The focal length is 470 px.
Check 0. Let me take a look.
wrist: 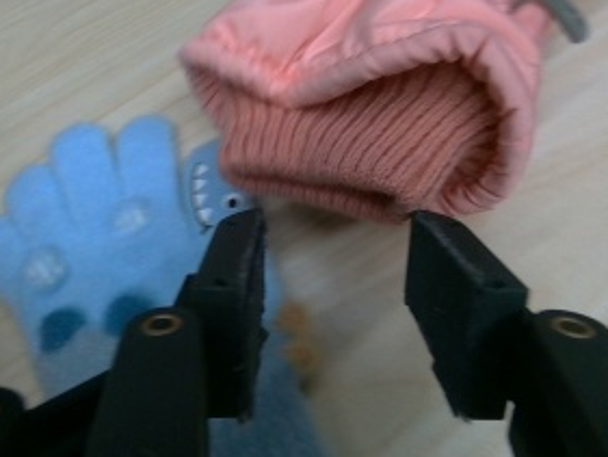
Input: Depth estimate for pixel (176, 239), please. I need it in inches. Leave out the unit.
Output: 5.7
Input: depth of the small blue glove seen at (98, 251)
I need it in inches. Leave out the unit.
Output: 5.8
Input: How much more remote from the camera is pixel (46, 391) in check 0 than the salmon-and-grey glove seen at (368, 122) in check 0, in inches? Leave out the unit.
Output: 1.7
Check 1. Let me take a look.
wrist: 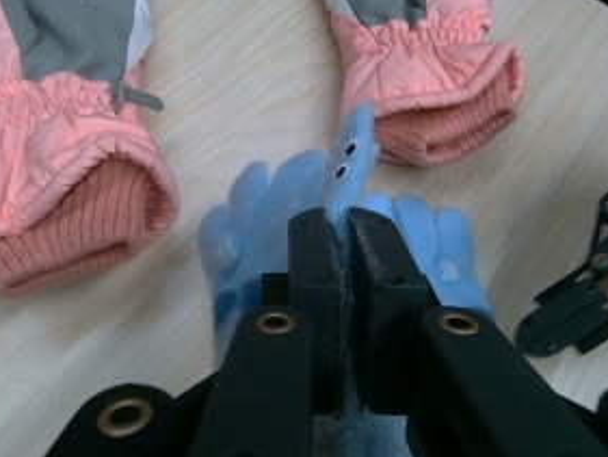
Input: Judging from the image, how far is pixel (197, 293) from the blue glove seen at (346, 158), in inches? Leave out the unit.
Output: 3.8
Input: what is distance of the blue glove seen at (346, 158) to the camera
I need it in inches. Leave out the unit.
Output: 5.6
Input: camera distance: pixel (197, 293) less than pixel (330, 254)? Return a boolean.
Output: False
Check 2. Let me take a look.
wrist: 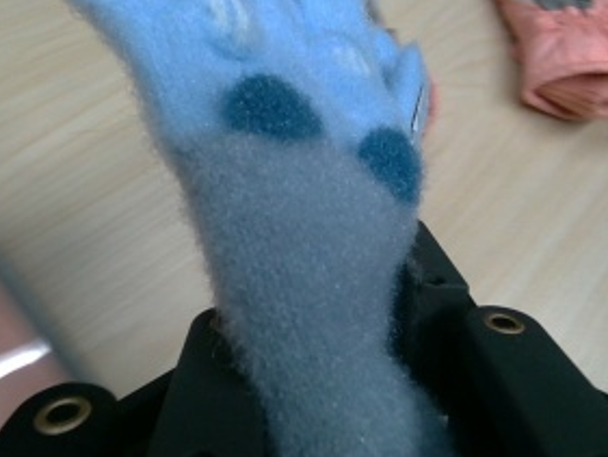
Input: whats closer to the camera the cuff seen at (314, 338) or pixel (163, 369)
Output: cuff seen at (314, 338)
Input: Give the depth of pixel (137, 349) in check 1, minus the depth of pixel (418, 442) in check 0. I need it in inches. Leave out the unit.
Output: 2.7
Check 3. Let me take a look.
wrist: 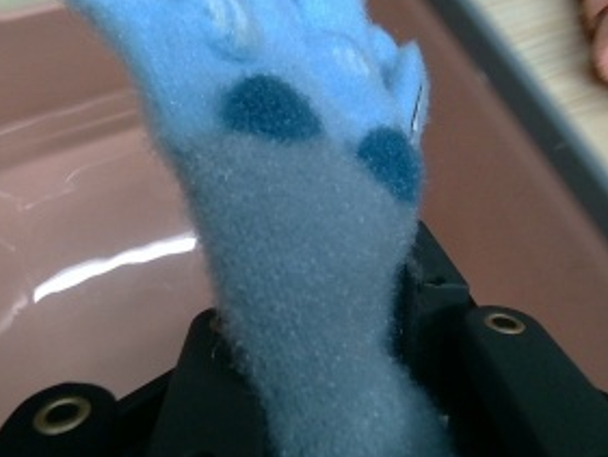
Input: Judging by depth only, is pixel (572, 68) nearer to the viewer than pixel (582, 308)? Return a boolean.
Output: False
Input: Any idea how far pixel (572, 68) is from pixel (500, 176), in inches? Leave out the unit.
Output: 6.3
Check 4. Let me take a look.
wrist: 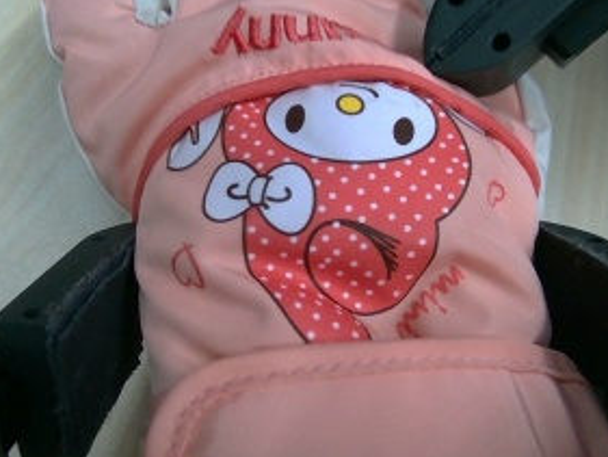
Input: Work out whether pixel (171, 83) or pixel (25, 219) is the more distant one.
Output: pixel (25, 219)
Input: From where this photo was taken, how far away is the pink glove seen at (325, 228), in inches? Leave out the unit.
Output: 2.5
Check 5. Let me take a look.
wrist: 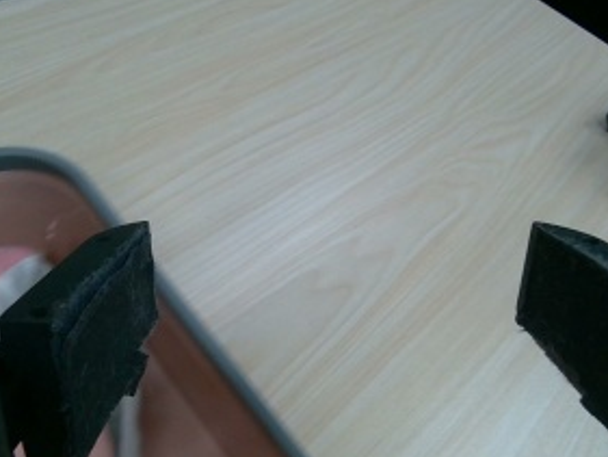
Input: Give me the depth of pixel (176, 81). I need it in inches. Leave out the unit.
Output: 14.3
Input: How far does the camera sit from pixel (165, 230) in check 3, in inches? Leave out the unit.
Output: 7.7
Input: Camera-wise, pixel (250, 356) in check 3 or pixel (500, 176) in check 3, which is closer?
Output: pixel (250, 356) in check 3
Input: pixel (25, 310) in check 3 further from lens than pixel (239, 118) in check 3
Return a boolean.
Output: True
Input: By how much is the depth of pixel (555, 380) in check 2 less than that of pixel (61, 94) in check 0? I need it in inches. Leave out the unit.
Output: 4.3
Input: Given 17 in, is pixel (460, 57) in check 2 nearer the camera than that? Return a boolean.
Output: True
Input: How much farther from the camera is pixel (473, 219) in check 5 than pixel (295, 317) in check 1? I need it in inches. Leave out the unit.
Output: 10.7
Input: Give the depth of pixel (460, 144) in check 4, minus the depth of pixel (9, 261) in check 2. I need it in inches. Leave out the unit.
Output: -5.5
